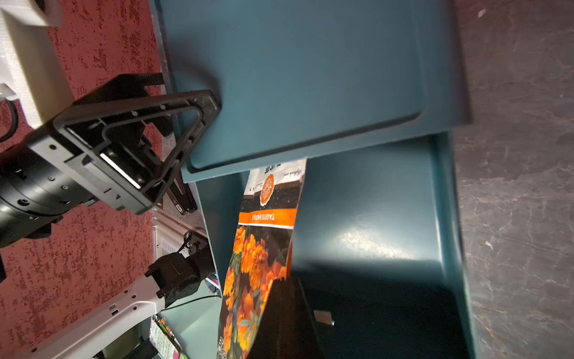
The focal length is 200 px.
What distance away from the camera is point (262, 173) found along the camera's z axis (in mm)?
144

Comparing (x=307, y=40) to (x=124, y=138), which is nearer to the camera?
(x=307, y=40)

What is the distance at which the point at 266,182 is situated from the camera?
0.135 meters

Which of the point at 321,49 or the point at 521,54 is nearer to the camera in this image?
the point at 321,49

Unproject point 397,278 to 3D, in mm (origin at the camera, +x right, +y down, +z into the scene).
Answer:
(89, 75, 157)

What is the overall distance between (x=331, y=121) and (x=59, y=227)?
71.7cm

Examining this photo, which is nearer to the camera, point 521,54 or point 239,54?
point 239,54

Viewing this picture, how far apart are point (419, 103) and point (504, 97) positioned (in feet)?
0.791

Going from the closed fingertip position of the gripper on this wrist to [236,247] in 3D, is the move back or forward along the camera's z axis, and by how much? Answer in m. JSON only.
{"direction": "forward", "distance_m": 0.054}

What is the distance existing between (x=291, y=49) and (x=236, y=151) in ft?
0.221

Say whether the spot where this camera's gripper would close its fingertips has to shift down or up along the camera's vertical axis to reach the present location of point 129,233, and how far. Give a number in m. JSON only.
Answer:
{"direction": "down", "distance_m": 0.120}

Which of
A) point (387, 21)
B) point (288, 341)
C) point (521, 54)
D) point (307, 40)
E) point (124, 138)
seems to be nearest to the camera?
point (288, 341)

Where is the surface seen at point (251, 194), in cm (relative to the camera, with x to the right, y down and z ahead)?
(-2.3, 1.3, 15.0)

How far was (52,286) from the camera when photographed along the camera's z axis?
1.673 feet

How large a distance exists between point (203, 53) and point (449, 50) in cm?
14.7

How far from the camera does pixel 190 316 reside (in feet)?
2.067

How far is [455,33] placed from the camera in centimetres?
7.6

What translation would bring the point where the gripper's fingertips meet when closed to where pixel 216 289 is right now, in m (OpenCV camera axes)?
(-0.180, 0.233, 0.443)

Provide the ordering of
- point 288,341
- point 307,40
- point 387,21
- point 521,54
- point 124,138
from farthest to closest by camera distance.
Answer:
point 521,54 > point 124,138 > point 307,40 > point 387,21 > point 288,341

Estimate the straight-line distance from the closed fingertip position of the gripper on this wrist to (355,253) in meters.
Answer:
0.098

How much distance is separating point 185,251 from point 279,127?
584 mm

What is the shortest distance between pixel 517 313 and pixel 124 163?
425 mm

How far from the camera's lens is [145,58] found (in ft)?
1.899

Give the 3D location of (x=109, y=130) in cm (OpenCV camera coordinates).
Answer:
(-10.7, -2.6, 12.3)

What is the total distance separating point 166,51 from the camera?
16.7 cm

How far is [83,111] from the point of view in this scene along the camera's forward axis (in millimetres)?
114

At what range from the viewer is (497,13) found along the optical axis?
216mm
